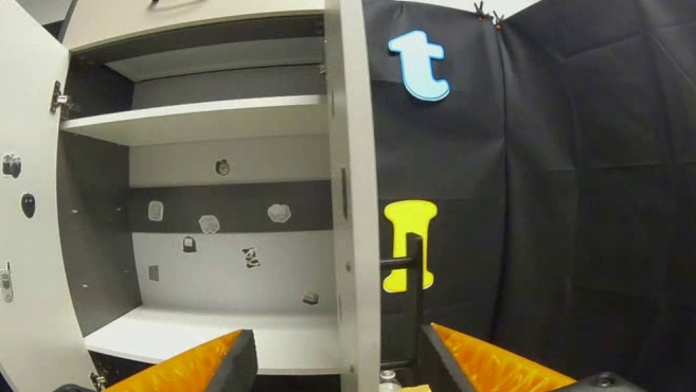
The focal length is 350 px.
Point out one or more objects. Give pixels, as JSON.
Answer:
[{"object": "cabinet", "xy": [201, 140]}]

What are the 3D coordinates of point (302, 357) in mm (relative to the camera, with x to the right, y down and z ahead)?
(-76, 325, 534)

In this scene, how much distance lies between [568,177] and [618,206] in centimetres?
21.6

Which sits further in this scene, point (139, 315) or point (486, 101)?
point (486, 101)

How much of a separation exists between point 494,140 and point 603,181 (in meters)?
0.45

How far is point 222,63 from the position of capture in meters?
0.68

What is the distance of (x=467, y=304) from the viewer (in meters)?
1.11

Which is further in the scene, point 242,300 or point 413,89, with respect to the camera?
point 413,89

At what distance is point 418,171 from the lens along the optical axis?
1069 millimetres

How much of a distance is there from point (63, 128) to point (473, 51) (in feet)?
4.29

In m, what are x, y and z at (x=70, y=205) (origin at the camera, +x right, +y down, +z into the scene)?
(-0.512, 0.027, 0.474)

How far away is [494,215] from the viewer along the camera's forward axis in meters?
1.13

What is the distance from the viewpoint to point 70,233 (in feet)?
1.54

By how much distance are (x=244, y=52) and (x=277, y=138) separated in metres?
0.25

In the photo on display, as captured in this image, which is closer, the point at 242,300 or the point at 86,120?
the point at 86,120

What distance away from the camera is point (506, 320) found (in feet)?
3.56

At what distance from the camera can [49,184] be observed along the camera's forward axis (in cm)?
39.3

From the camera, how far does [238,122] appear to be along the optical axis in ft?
1.85
